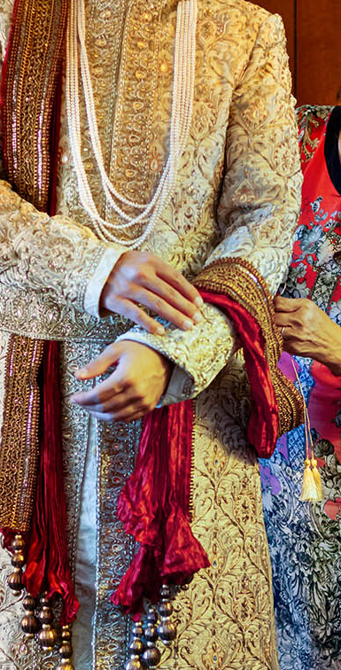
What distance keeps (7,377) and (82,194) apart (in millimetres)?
232

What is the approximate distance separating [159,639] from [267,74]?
685 millimetres

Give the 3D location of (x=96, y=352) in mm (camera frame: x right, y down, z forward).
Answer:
(-88, 21, 1700)

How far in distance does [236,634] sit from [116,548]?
7.4 inches

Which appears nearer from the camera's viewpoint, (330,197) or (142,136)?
(142,136)

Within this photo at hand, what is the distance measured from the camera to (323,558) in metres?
1.99

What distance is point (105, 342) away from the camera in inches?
66.9

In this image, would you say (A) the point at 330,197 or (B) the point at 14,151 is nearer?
(B) the point at 14,151

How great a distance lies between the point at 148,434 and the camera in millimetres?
1641

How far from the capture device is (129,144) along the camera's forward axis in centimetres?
169

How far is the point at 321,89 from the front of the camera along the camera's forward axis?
8.62 feet

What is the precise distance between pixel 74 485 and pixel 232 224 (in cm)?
36

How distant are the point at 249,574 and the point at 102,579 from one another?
0.19m

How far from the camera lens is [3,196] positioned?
1634mm

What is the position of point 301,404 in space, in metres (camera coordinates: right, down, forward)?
(0.16, 0.09, 1.76)

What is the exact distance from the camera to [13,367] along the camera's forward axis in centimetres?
169

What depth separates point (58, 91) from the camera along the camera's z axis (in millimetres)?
1690

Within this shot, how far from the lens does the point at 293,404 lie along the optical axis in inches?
68.0

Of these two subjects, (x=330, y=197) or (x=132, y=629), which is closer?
(x=132, y=629)

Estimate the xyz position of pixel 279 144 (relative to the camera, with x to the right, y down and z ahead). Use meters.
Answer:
(0.13, -0.22, 1.71)

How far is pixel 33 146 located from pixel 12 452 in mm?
354
